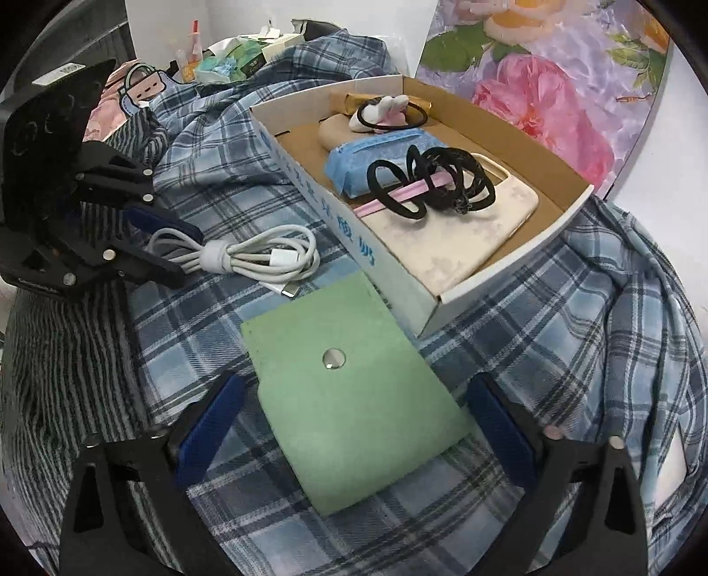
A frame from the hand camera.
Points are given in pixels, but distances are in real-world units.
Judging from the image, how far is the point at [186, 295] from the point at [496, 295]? approximately 17.3 cm
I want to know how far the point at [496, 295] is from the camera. approximately 13.3 cm
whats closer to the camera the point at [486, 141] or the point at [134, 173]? the point at [134, 173]
